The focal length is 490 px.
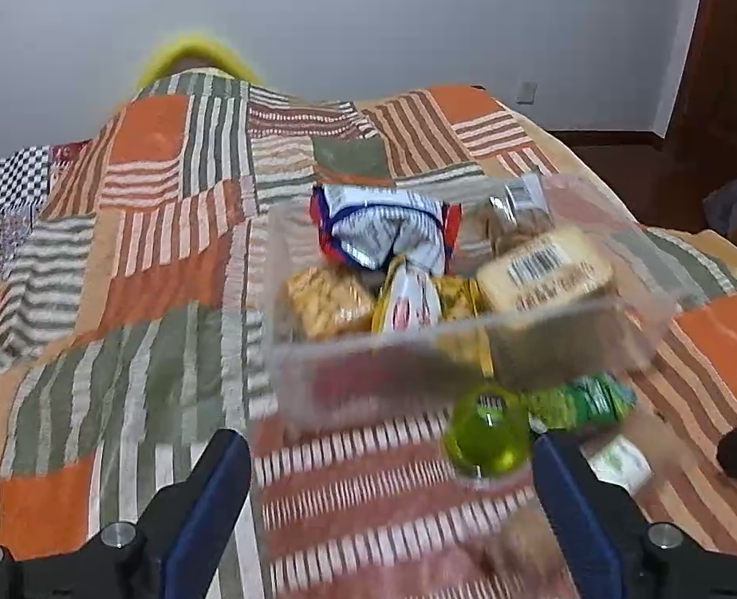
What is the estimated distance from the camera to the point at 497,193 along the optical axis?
13.11 inches

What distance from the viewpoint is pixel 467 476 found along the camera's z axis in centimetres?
25.2

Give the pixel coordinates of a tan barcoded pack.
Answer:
[543,272]

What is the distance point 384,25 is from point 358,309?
5.003 ft

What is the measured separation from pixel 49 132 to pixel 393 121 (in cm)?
127.8

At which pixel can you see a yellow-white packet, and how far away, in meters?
[412, 301], 0.268 meters

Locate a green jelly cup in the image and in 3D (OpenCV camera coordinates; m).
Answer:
(490, 435), at (0.062, 0.070, 0.240)

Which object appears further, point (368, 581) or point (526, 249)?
point (526, 249)

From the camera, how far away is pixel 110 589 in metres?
0.060

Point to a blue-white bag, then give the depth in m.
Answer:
[385, 224], 0.309 m

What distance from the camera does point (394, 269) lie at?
0.914ft

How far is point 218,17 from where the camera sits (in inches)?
51.30

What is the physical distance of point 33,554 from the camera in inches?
9.05

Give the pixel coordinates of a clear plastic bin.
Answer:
[361, 379]

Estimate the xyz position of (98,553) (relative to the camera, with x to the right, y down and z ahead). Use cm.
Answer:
(-4.7, 4.3, 6.7)

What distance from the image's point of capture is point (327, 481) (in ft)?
0.851

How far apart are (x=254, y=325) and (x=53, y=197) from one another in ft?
1.502

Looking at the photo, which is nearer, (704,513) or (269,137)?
(704,513)

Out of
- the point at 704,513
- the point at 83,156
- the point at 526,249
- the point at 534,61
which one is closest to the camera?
the point at 704,513

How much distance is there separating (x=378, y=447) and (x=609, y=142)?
230.4 cm

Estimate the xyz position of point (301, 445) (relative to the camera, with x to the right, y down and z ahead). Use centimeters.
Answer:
(-4.1, 8.7, 28.2)

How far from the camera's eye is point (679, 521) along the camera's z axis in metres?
0.207
